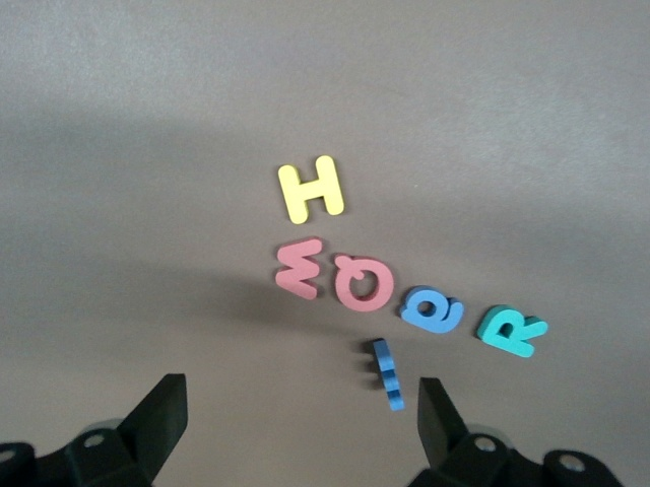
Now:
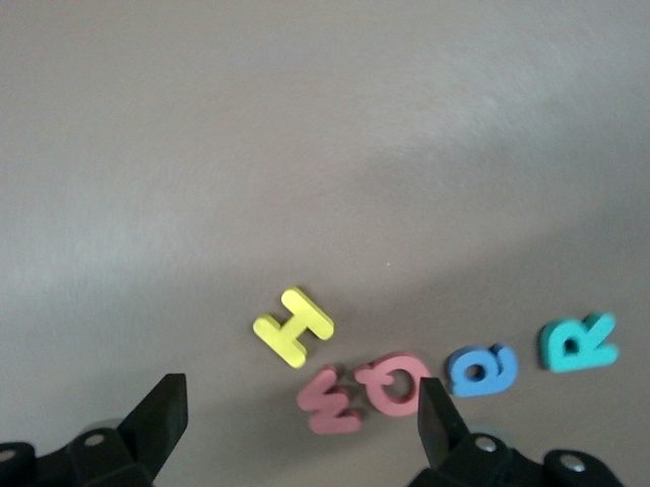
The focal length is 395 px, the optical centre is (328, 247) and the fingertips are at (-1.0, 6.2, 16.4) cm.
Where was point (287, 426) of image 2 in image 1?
[258, 266]
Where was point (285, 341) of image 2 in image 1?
[298, 197]
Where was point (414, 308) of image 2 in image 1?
[412, 233]
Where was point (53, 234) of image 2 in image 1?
out of view
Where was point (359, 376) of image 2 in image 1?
[338, 260]
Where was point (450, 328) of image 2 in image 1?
[428, 265]
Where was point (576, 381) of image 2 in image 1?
[491, 355]
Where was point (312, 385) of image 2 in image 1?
[298, 245]
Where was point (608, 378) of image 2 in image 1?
[514, 365]
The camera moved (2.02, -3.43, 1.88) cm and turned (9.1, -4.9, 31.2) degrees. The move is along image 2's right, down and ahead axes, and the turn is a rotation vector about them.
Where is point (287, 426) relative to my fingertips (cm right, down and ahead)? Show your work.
Same point in image 1: (258, 266)
Lens distortion: small
With the camera's turn undone = (258, 266) rotated by (-9.1, 4.9, -31.2) degrees = (327, 352)
Shift in y = 352 - 426 = -74 px
Pixels from centre = 352 - 247 = 105 px
Depth = (focal length · move down - pixels from centre · move ahead) / shift = (395 · (-3.43) - 105 · 1.88) / (-74) = (-1354.85 - 197.4) / (-74) = -1552.25 / (-74) = 21.0 cm
Right of the camera = (x - centre x) · depth / focal length = (287 - 328) · 21.0 / 395 = -2.2 cm
Down from the camera = (y - centre y) · depth / focal length = (426 - 247) · 21.0 / 395 = 9.5 cm
From the fingertips = (right, down, depth) - fingertips = (-2.2, 9.5, 21.0) - (-1.0, 6.2, 16.4) = (-1.2, 3.3, 4.6) cm
Would the fingertips close on that exact spot? no
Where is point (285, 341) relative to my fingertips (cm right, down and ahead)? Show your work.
Same point in image 1: (298, 197)
Lens distortion: small
With the camera's turn undone = (298, 197) rotated by (-9.1, 4.9, -31.2) degrees = (326, 271)
Shift in y = 271 - 341 = -70 px
Pixels from centre = 271 - 247 = 24 px
Depth = (focal length · move down - pixels from centre · move ahead) / shift = (395 · (-3.43) - 24 · 1.88) / (-70) = (-1354.85 - 45.12) / (-70) = -1399.97 / (-70) = 20.0 cm
Right of the camera = (x - centre x) · depth / focal length = (285 - 328) · 20.0 / 395 = -2.2 cm
Down from the camera = (y - centre y) · depth / focal length = (341 - 247) · 20.0 / 395 = 4.8 cm
From the fingertips = (right, down, depth) - fingertips = (-2.2, 4.8, 20.0) - (-1.0, 6.2, 16.4) = (-1.2, -1.4, 3.6) cm
Would the fingertips close on that exact spot? no
